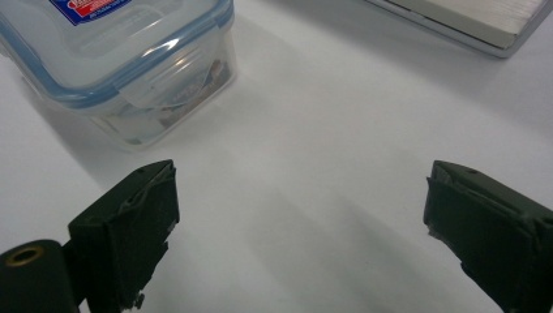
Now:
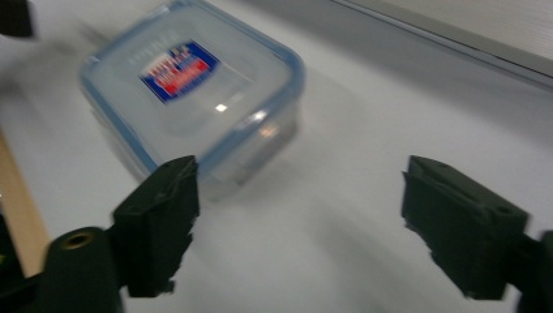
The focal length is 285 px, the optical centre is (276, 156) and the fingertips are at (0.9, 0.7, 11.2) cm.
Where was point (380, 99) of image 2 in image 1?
[315, 50]
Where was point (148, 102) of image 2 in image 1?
[55, 23]
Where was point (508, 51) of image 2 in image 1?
[438, 12]
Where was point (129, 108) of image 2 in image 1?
[31, 28]
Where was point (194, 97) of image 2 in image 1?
[109, 20]
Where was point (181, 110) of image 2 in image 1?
[92, 31]
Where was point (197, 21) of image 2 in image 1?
out of view
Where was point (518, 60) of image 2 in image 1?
[443, 20]
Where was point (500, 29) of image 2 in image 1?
out of view
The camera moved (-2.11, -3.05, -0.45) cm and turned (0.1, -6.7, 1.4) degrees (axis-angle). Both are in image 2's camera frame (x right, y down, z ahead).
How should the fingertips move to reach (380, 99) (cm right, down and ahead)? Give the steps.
In image 1: (315, 50)
Lens distortion: small
Without the rotation = (315, 50) rotated by (-0.1, 6.7, -1.4) degrees = (347, 47)
Parallax in y = 47 - 99 = -52 px
Pixels from centre = 47 - 156 = -109 px
Depth = (focal length · move down - pixels from centre · move ahead) / parallax = (285 · (-3.05) - (-109) · (-0.45)) / (-52) = (-869.25 - 49.05) / (-52) = -918.3 / (-52) = 17.7 cm
Right of the camera = (x - centre x) · depth / focal length = (380 - 276) · 17.7 / 285 = 6.5 cm
Down from the camera = (y - centre y) · depth / focal length = (99 - 156) · 17.7 / 285 = -3.5 cm
Offset = (right, down, depth) - fingertips = (6.5, -3.5, 17.7) - (0.9, 0.7, 11.2) = (5.6, -4.2, 6.5) cm
Is that point where the fingertips would close? no
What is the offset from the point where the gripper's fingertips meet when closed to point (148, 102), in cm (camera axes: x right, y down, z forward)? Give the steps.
In image 1: (55, 23)
Lens distortion: small
Without the rotation = (55, 23) rotated by (-0.1, 6.7, -1.4) degrees = (101, 39)
Parallax in y = 39 - 102 = -63 px
Pixels from centre = 39 - 156 = -117 px
Depth = (focal length · move down - pixels from centre · move ahead) / parallax = (285 · (-3.05) - (-117) · (-0.45)) / (-63) = (-869.25 - 52.65) / (-63) = -921.9 / (-63) = 14.6 cm
Right of the camera = (x - centre x) · depth / focal length = (148 - 276) · 14.6 / 285 = -6.6 cm
Down from the camera = (y - centre y) · depth / focal length = (102 - 156) · 14.6 / 285 = -2.8 cm
Offset = (right, down, depth) - fingertips = (-6.6, -2.8, 14.6) - (0.9, 0.7, 11.2) = (-7.5, -3.5, 3.4) cm
Is that point where the fingertips would close? no
